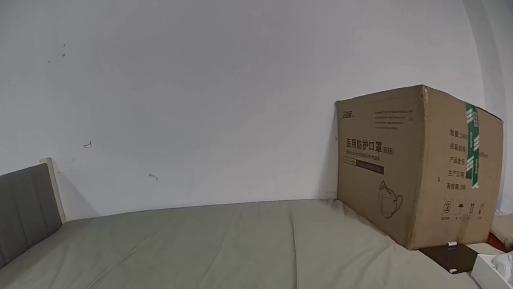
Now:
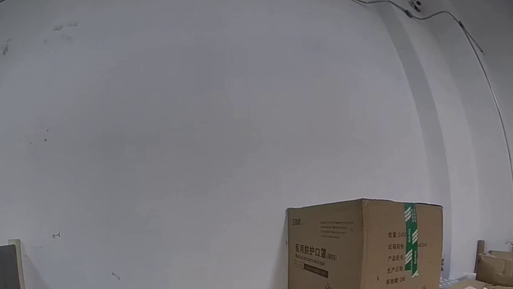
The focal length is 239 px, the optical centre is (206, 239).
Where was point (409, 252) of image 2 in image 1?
[470, 158]
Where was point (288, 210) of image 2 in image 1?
[337, 103]
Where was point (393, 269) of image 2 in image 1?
[455, 173]
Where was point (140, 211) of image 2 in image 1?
[174, 107]
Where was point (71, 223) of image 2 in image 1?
[101, 130]
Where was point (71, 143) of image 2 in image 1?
[92, 51]
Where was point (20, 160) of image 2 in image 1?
[40, 81]
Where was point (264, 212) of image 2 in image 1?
[311, 103]
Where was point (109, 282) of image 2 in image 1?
[147, 184]
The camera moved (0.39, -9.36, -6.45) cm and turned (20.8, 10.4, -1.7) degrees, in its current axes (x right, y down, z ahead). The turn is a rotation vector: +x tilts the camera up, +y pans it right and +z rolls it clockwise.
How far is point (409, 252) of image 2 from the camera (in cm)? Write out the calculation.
Same point in image 1: (470, 158)
Lens distortion: too large to triangulate
Depth by eye ≈ 68.8 cm
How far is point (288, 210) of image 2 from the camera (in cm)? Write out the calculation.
Same point in image 1: (337, 103)
Lens distortion: too large to triangulate
Depth by eye ≈ 126.0 cm
